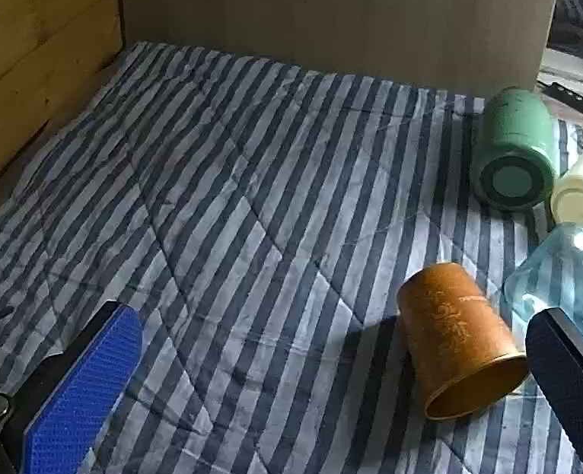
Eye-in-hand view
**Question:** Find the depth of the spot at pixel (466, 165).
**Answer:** The camera is 16.4 inches from the spot at pixel (466, 165).

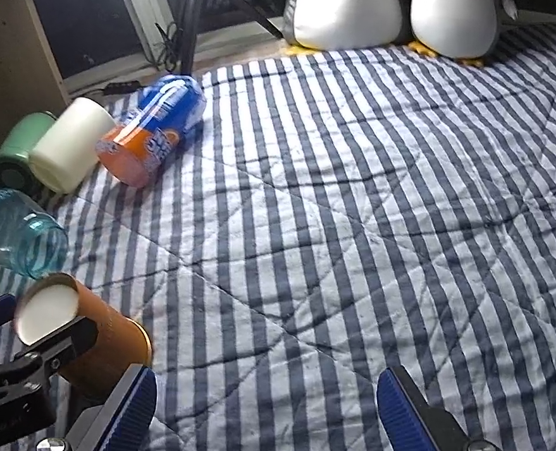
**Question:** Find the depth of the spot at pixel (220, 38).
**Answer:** The camera is 23.7 inches from the spot at pixel (220, 38).

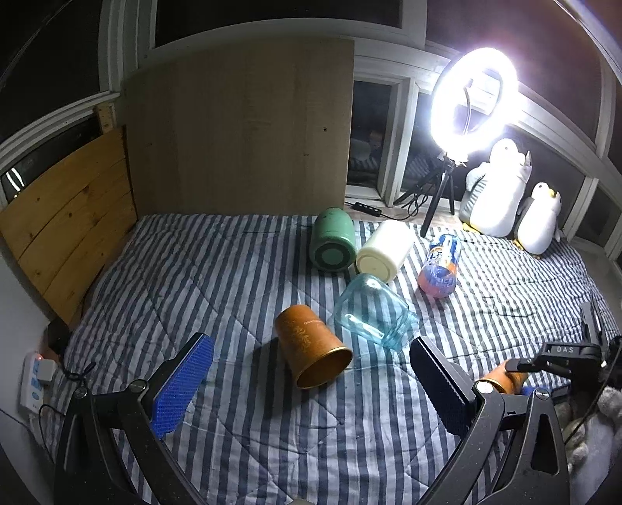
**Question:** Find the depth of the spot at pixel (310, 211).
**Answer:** The camera is 20.1 inches from the spot at pixel (310, 211).

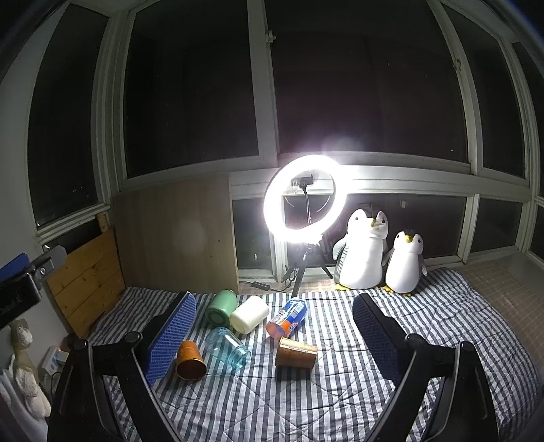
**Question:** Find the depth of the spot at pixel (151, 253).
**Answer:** The camera is 28.4 inches from the spot at pixel (151, 253).

